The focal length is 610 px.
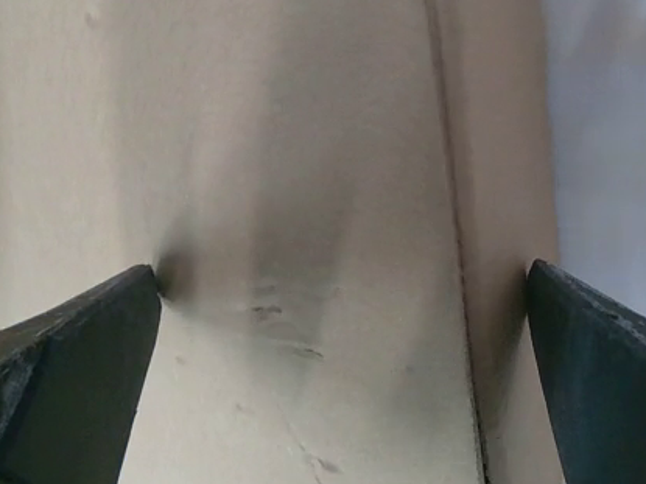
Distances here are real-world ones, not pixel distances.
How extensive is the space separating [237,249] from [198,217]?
1.3 cm

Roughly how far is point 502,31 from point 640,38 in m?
0.039

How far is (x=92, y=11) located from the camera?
149mm

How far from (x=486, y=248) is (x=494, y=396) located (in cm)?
3.1

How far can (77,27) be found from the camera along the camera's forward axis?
15.4 cm

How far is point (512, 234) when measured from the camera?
134mm

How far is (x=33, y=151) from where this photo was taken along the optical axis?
6.96 inches

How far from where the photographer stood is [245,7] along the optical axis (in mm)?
125

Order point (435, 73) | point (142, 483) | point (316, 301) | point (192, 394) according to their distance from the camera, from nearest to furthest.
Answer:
point (435, 73)
point (316, 301)
point (192, 394)
point (142, 483)

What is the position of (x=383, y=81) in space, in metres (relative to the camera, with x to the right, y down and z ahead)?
(0.011, -0.030, 0.113)

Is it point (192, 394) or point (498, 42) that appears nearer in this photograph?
point (498, 42)

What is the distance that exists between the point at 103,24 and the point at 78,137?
0.032 meters

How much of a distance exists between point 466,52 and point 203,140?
6.3cm

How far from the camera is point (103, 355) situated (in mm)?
118

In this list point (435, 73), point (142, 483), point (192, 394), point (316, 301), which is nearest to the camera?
point (435, 73)

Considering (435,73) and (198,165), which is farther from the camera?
(198,165)

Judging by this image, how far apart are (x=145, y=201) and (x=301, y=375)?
59mm

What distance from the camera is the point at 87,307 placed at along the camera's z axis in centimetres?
11.4

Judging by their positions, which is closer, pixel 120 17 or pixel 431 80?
pixel 431 80

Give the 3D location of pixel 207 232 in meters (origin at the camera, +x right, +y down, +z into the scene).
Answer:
(-0.027, -0.002, 0.148)

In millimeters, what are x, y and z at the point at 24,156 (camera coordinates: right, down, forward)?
(-87, -25, 180)

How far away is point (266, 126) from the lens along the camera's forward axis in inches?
5.12

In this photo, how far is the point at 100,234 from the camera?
0.557ft
